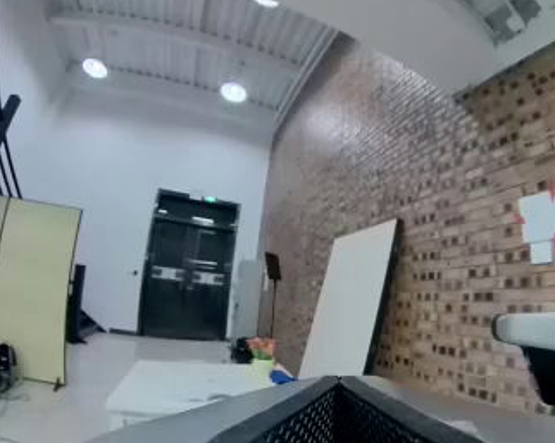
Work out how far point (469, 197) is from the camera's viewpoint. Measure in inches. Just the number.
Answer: 46.6
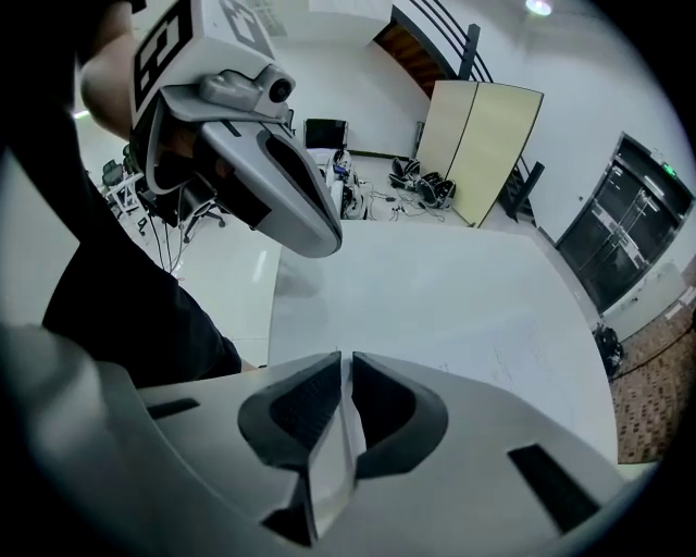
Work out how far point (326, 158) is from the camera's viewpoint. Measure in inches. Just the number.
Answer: 99.7
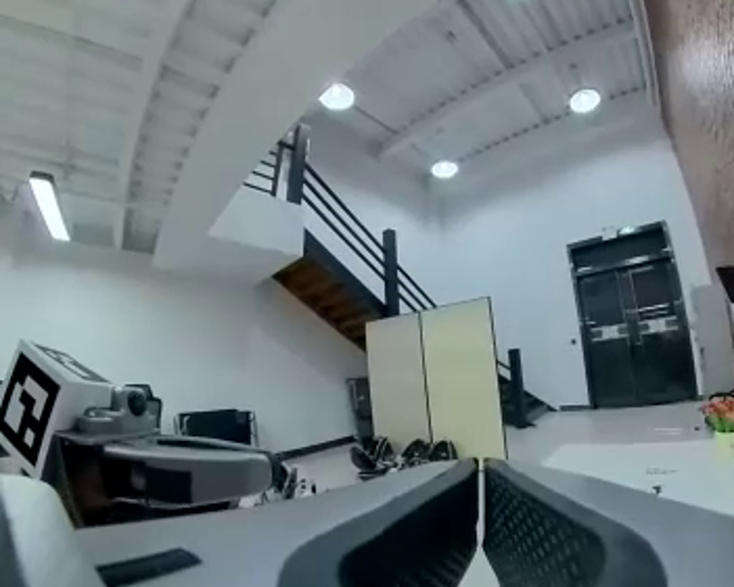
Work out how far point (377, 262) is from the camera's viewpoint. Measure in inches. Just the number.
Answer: 193.3
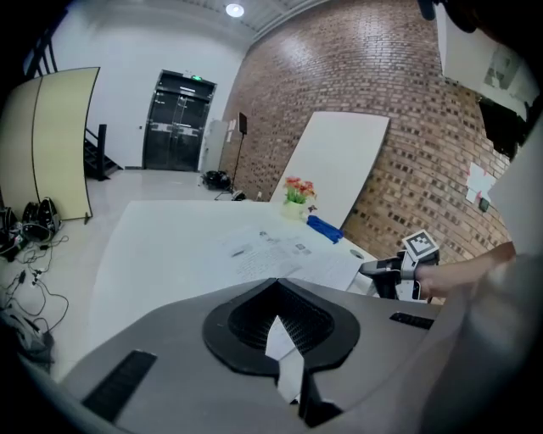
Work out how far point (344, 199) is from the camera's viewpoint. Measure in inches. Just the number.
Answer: 39.4
